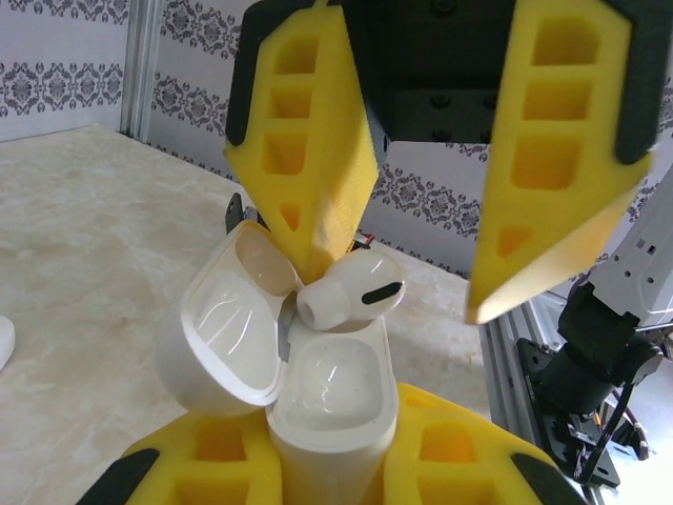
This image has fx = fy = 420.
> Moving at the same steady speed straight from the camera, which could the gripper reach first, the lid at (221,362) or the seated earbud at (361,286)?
the lid
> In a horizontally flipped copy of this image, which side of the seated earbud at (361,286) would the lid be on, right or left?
right
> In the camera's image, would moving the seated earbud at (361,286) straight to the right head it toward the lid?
no
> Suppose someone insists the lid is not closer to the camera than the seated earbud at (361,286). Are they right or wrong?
wrong
